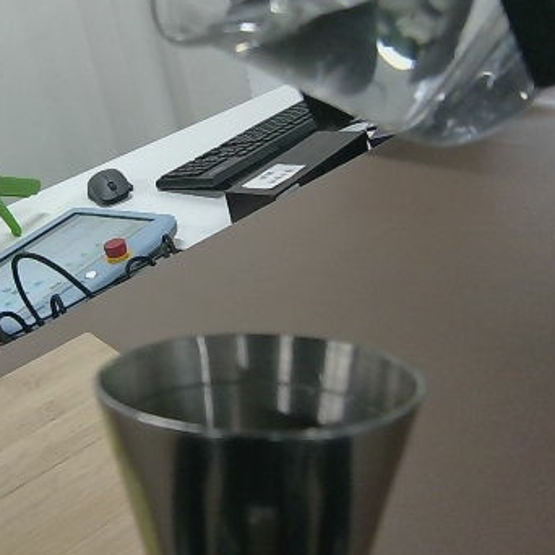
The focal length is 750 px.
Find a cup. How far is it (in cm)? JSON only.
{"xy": [258, 445], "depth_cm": 10.3}
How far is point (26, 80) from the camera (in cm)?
261.5
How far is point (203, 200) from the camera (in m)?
1.126
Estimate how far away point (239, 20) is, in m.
0.141
